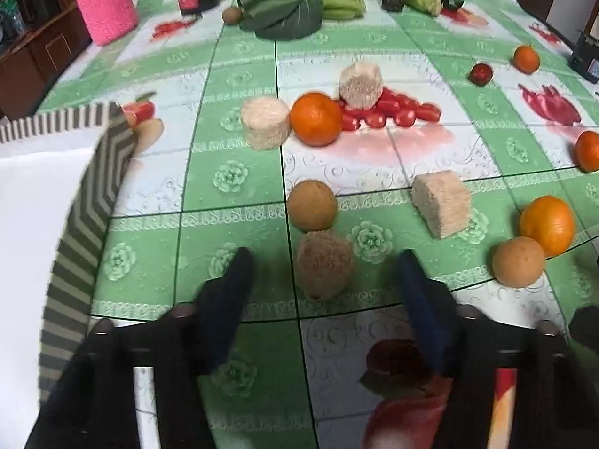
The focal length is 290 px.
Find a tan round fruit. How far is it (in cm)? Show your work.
Position in the image: (310, 204)
Edges: (286, 206), (337, 206)
Size in pixels = 337 - 286 = 51 px
True size ~ 2.3 cm
Depth = focal length * true size / size in pixels = 290 * 2.3 / 51 = 13.1 cm
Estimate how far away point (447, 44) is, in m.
0.26
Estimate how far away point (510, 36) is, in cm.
30.5
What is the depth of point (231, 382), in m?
0.10
